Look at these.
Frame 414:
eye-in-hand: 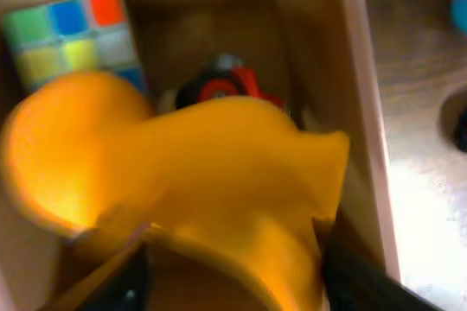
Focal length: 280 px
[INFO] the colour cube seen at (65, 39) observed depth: 14 cm
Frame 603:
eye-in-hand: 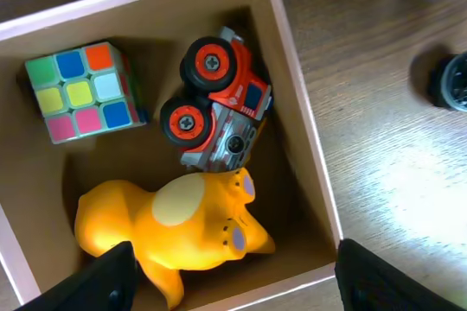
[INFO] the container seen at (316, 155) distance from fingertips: 9 cm
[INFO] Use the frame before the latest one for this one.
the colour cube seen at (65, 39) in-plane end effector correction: Left 9 cm / up 6 cm
